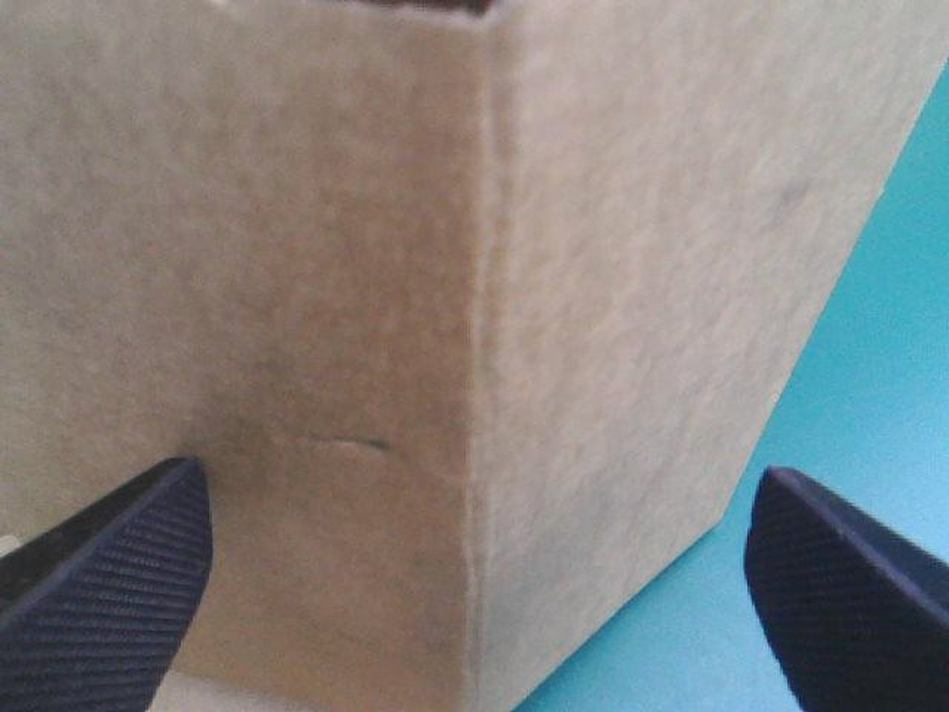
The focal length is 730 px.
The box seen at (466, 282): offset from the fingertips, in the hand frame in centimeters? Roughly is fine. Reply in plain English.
The hand-frame displacement from the fingertips to the box is 0 centimeters to the left, 5 centimeters up and 3 centimeters back.
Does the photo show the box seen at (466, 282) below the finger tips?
No.
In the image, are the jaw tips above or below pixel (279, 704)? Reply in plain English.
In the image, the jaw tips are above pixel (279, 704).
